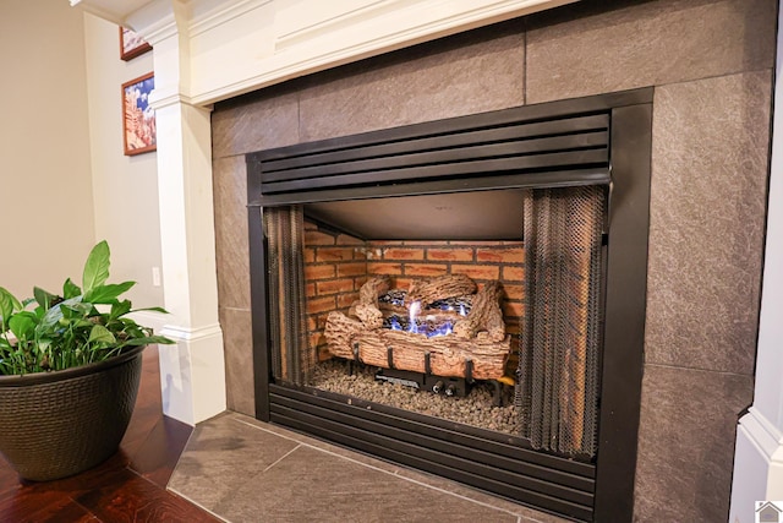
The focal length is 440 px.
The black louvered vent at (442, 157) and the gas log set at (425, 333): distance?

53.3 cm

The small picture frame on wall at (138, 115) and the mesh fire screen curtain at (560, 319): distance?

181.5 cm

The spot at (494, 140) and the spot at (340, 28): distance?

45.0 cm

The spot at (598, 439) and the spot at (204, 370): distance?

107.9 cm

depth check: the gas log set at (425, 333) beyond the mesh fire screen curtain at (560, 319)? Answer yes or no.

yes

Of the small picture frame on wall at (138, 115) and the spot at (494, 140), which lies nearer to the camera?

the spot at (494, 140)

